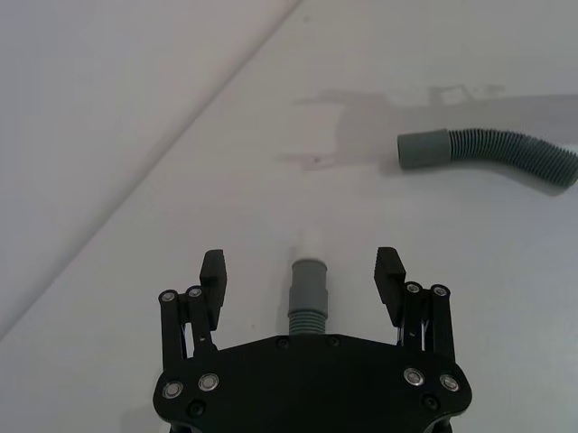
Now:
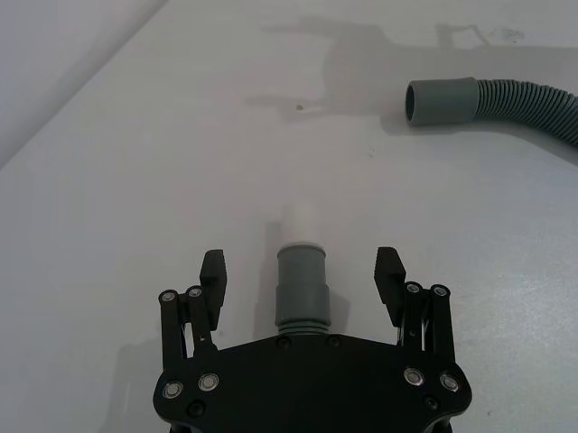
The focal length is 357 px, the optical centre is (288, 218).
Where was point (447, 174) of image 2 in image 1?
[428, 203]
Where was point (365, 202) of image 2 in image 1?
[360, 227]
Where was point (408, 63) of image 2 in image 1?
[403, 121]
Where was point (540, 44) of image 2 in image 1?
[521, 94]
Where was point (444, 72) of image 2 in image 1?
[433, 125]
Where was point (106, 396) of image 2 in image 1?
hidden
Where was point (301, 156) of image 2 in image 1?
[314, 196]
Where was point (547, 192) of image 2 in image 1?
[514, 213]
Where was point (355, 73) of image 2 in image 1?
[359, 132]
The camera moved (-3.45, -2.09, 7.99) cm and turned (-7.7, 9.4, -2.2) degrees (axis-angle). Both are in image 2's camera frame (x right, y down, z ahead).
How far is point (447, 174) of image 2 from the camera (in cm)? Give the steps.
In image 1: (428, 203)
Lens distortion: small
With the camera's turn undone = (428, 203) rotated by (7.7, -9.4, 2.2) degrees = (367, 160)
Shift in x = 367 - 447 = -80 px
Pixels from centre = 367 - 288 = 79 px
Depth = (focal length * move right - pixels from centre * move ahead) / shift = (357 * (-3.45) - 79 * 7.99) / (-80) = (-1231.65 - 631.21) / (-80) = -1862.86 / (-80) = 23.3 cm
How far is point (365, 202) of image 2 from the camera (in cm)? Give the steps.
In image 1: (360, 227)
Lens distortion: small
With the camera's turn undone = (360, 227) rotated by (7.7, -9.4, 2.2) degrees = (301, 181)
Shift in x = 301 - 365 = -64 px
Pixels from centre = 301 - 288 = 13 px
Depth = (focal length * move right - pixels from centre * move ahead) / shift = (357 * (-3.45) - 13 * 7.99) / (-64) = (-1231.65 - 103.87) / (-64) = -1335.52 / (-64) = 20.9 cm
